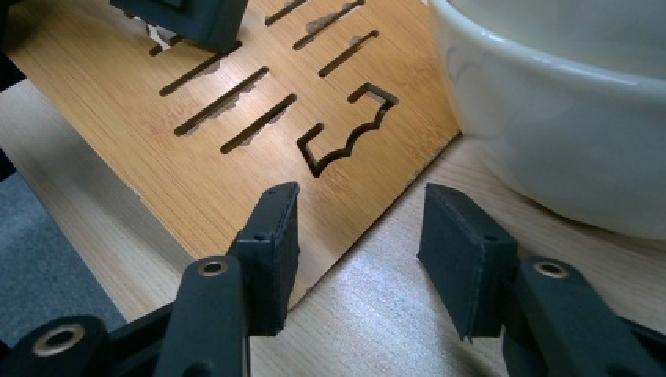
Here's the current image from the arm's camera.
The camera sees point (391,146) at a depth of 11.2 centimeters.
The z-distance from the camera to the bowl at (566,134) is 6.4 centimeters.
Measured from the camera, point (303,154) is 11.2 centimeters away.
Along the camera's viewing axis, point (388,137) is 11.5 centimeters out.
